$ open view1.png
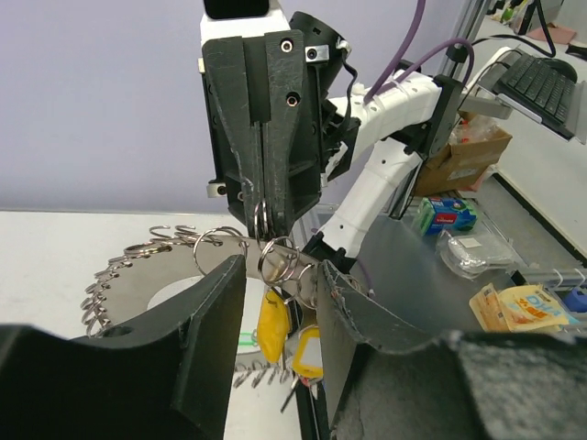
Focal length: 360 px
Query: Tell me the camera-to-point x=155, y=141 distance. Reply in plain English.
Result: The range from the camera to point x=155, y=141 is 74.9 cm.
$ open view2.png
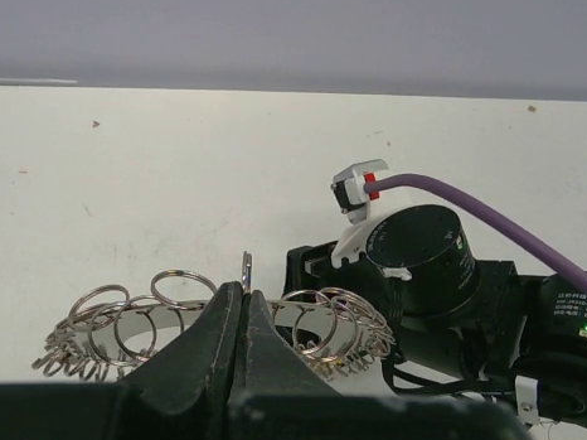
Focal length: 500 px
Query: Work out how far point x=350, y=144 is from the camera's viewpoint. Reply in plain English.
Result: Point x=350, y=144 is at a depth of 66.4 cm.
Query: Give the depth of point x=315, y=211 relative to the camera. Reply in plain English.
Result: Relative to the camera, point x=315, y=211 sits at a depth of 58.7 cm.
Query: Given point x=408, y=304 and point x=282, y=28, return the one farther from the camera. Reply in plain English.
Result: Ranking point x=408, y=304 and point x=282, y=28 by depth, the farther comes out as point x=282, y=28.
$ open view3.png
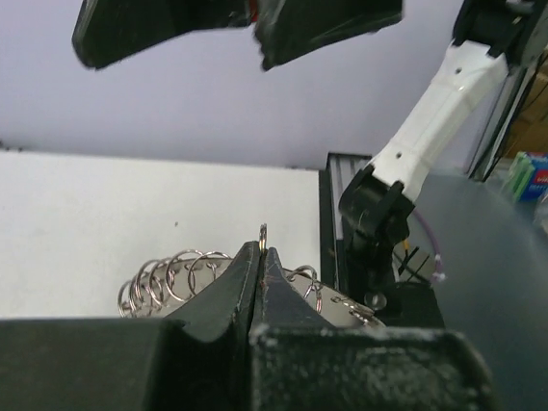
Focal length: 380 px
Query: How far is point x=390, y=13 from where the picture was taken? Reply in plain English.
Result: The distance between the lens and point x=390, y=13 is 17.4 cm.
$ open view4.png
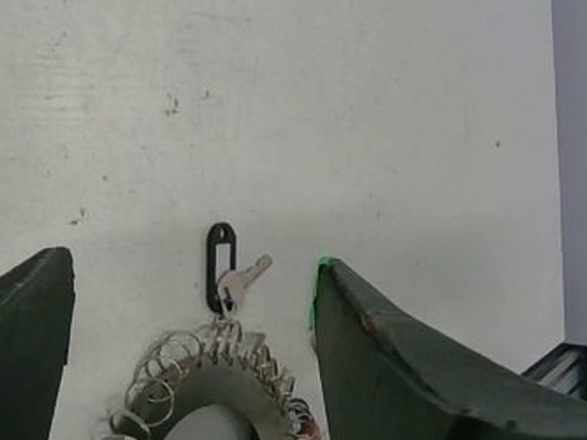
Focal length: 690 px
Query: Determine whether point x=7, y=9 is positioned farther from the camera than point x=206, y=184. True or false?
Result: False
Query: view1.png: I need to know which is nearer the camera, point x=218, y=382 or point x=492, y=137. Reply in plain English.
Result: Of point x=218, y=382 and point x=492, y=137, nearest the camera position is point x=218, y=382.
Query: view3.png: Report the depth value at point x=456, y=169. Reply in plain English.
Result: Seen from the camera, point x=456, y=169 lies at a depth of 77.7 cm.
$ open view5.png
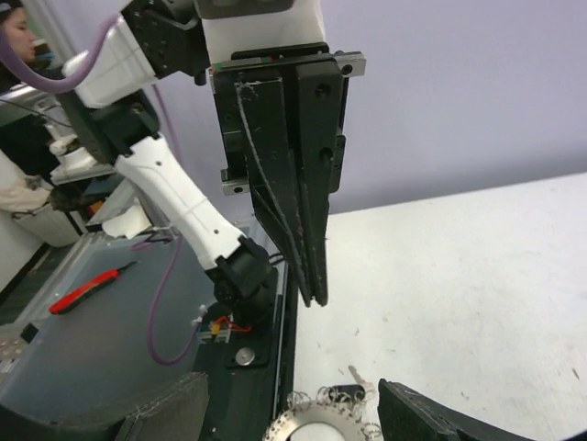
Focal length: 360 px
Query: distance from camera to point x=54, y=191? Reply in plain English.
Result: In this image, the depth of point x=54, y=191 is roughly 154.3 cm.
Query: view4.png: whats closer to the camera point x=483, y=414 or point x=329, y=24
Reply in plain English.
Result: Of point x=483, y=414 and point x=329, y=24, the one in front from the camera's view is point x=483, y=414.
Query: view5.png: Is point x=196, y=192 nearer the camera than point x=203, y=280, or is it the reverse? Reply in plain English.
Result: Weighing point x=196, y=192 against point x=203, y=280 for camera distance, the nearer is point x=196, y=192.
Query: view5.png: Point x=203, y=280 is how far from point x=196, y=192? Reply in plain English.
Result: Between point x=196, y=192 and point x=203, y=280, the distance is 26.3 cm.
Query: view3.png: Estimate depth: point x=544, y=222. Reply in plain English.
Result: The range from the camera to point x=544, y=222 is 63.5 cm.
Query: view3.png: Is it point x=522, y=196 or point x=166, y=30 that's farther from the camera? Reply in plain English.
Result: Of the two, point x=522, y=196 and point x=166, y=30, the farther is point x=522, y=196.
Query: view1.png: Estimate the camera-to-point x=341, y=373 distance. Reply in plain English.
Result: Point x=341, y=373 is at a depth of 7.0 cm.
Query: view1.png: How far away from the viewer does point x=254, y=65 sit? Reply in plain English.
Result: Point x=254, y=65 has a depth from the camera of 20.4 cm.
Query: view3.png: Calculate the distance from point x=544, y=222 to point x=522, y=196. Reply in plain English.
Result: The Euclidean distance from point x=544, y=222 to point x=522, y=196 measures 7.3 cm.
